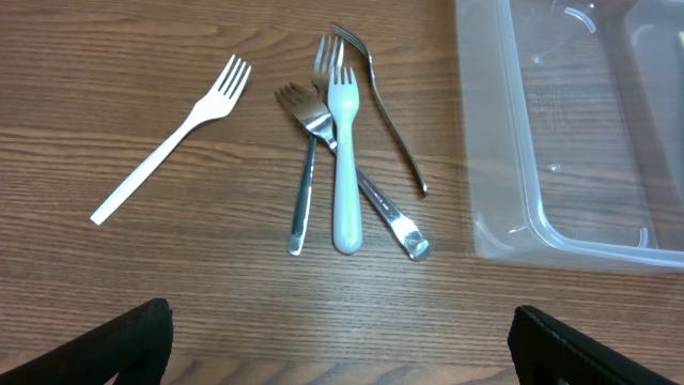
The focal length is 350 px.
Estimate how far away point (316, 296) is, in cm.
25.0
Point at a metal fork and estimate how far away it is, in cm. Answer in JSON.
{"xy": [340, 31], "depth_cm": 33.4}
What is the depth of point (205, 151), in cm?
28.1
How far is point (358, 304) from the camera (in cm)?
25.1
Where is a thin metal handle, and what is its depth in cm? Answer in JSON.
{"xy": [300, 218], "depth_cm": 26.8}
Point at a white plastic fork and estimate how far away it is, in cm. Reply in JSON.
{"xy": [343, 89], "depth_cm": 28.6}
